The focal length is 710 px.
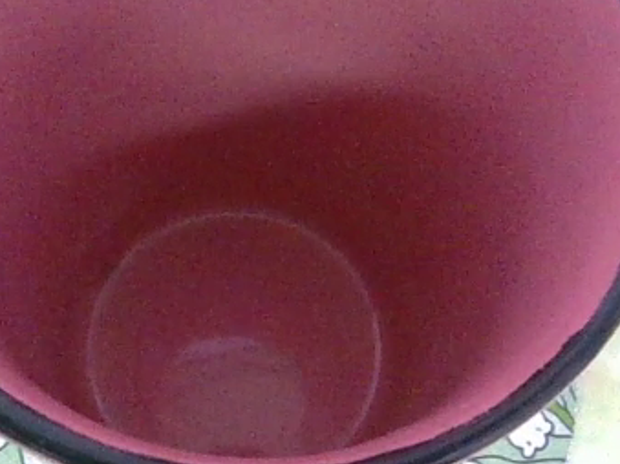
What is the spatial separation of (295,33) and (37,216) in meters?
0.047

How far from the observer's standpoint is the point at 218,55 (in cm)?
11.2

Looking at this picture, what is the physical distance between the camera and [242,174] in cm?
13.5

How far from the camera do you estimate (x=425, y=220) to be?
0.116 meters

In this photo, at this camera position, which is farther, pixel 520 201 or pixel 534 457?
pixel 534 457

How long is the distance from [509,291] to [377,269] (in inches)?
1.79

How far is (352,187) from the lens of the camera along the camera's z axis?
5.08 inches

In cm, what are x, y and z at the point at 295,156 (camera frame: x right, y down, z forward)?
(-0.3, -1.3, 12.9)

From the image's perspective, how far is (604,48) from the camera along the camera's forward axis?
7.7 cm

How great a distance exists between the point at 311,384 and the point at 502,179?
0.188 feet

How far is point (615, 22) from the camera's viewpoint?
0.076 meters

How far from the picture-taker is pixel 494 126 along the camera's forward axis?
0.313 feet

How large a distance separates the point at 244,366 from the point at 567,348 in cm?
8.2

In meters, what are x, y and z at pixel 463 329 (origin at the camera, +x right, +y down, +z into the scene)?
(0.022, 0.014, 0.103)

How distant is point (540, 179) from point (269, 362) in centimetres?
6.7

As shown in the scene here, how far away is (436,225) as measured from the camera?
4.48 inches

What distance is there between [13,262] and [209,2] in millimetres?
46

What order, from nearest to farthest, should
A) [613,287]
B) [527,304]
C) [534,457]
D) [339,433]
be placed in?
[613,287] → [527,304] → [339,433] → [534,457]

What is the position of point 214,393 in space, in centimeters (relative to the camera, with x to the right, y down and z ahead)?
(-1.8, 3.1, 13.2)

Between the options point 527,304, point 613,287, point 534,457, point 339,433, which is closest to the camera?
point 613,287

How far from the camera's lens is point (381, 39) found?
104mm

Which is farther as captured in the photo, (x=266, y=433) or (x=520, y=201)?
(x=266, y=433)

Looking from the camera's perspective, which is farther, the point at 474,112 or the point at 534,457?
the point at 534,457
